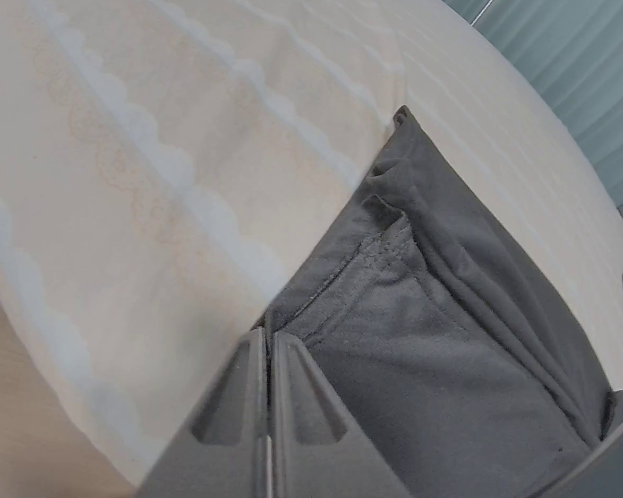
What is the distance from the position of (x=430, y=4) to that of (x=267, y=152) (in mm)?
895

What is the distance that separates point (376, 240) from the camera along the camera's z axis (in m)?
0.140

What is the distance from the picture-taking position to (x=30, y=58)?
8.1 centimetres

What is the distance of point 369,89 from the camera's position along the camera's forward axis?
7.81 inches

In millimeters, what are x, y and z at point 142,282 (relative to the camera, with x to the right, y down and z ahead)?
(-60, 14, 89)

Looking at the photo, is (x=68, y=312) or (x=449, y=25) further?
(x=449, y=25)

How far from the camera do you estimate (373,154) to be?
0.169 m

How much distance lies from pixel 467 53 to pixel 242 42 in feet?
1.740

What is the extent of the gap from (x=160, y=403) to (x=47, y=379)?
0.143 feet

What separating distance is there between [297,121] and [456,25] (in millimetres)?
842

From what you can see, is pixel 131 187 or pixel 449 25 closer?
pixel 131 187

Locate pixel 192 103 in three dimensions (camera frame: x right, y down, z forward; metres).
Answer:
(-0.060, -0.073, 0.120)

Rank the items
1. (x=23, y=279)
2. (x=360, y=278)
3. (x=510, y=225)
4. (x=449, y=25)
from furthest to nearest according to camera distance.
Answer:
(x=449, y=25) → (x=510, y=225) → (x=360, y=278) → (x=23, y=279)

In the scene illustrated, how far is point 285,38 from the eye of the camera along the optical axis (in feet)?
0.579

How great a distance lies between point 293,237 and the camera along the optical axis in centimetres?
12.3

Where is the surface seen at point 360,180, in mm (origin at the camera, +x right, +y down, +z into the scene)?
(28, -38, 155)

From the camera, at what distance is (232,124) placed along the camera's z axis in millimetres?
127

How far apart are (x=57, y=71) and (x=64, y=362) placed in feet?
0.474

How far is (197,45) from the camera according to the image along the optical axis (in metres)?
0.134

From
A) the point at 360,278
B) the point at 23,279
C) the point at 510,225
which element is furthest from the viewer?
the point at 510,225

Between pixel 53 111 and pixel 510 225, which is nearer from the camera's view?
pixel 53 111

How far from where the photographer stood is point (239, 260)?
0.356 ft

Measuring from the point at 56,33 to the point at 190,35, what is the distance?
0.297ft
